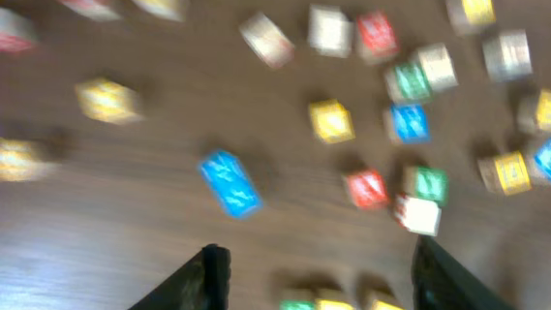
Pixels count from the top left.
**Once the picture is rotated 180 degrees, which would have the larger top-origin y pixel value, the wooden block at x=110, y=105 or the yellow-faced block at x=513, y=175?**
the wooden block

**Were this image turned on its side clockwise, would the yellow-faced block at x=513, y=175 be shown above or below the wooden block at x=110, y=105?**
below

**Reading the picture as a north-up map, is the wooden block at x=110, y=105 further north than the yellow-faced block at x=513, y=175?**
yes

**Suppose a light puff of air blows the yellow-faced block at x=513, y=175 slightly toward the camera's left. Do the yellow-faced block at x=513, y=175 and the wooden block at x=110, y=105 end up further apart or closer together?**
closer together

